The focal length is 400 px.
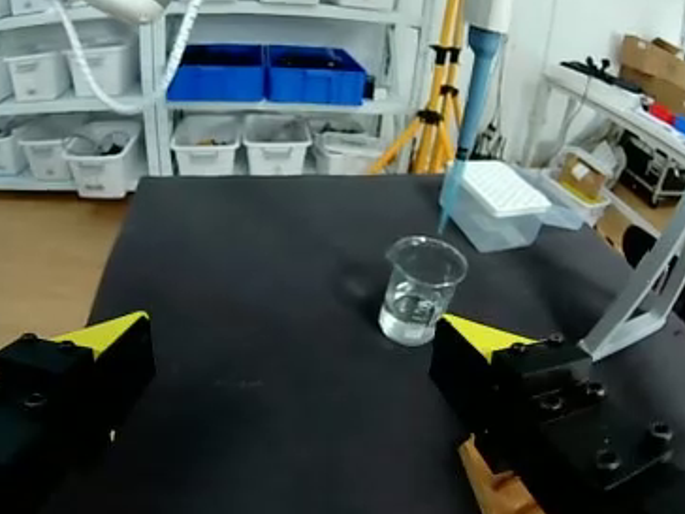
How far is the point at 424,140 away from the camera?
5.629 feet

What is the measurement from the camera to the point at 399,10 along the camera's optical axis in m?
1.792

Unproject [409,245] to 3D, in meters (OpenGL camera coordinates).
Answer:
(0.058, 0.009, -0.345)

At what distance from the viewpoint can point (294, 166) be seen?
1758mm

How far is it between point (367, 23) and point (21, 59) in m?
1.807

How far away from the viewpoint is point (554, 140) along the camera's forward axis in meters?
2.652

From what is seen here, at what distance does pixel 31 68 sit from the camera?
3.963 ft

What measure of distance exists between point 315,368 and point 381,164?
154.0 cm

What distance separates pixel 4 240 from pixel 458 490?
195.4cm

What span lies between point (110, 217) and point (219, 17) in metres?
1.171

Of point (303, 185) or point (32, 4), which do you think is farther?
point (32, 4)

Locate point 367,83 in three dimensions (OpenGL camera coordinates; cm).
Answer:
(12.8, 77.8, -168.1)

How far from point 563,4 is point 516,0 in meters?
0.467

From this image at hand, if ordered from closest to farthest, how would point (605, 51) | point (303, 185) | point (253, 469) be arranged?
1. point (253, 469)
2. point (303, 185)
3. point (605, 51)

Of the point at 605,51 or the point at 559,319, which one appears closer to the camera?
the point at 559,319

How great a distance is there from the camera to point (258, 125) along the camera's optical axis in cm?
194.1

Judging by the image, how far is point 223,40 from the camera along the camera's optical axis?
71.05 inches

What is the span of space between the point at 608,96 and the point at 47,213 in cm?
296.4

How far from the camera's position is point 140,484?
0.217 meters

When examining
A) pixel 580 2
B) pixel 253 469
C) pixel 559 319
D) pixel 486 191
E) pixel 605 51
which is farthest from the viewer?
pixel 605 51

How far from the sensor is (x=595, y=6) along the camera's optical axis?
210.4 centimetres

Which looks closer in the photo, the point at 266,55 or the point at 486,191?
the point at 486,191

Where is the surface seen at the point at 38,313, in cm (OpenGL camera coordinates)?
(-106.5, -26.2, -111.5)
